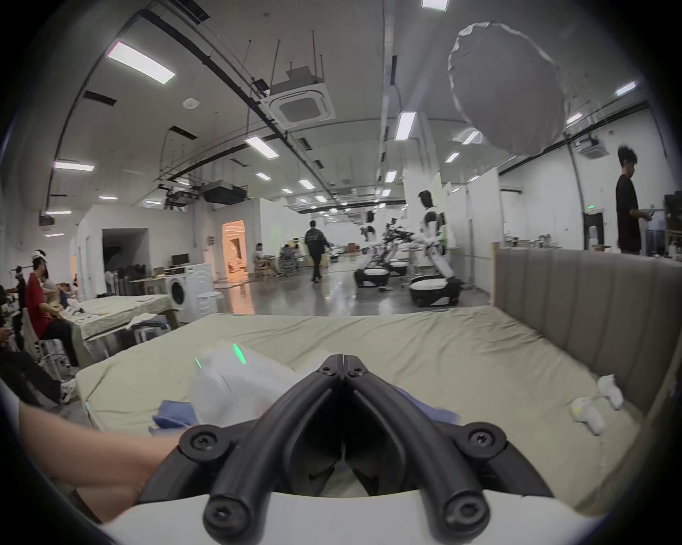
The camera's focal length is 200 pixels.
(1) How far is the spot at pixel (x=414, y=304) to the spot at pixel (x=493, y=175)?
A. 2.1 m
B. 6.8 m
C. 3.8 m
Solution: A
(2) Is the spot at pixel (x=296, y=104) farther from the camera than the spot at pixel (x=390, y=192)?
A. Yes
B. No
Solution: B
(3) Tell me the distance from the viewpoint to the spot at pixel (x=300, y=98).
A. 1.3 m
B. 2.4 m
Solution: B
(4) What is the distance between the camera and the spot at pixel (x=337, y=304)?
A. 19.9 m
B. 3.3 m
C. 10.9 m
D. 6.0 m
Solution: B
(5) Is the camera closer to the spot at pixel (x=289, y=293) than to the spot at pixel (x=493, y=175)?
A. Yes
B. No
Solution: B
(6) Could you estimate how far the spot at pixel (x=414, y=304) is from the camera?
A. 2.7 m
B. 5.1 m
C. 9.3 m
Solution: A
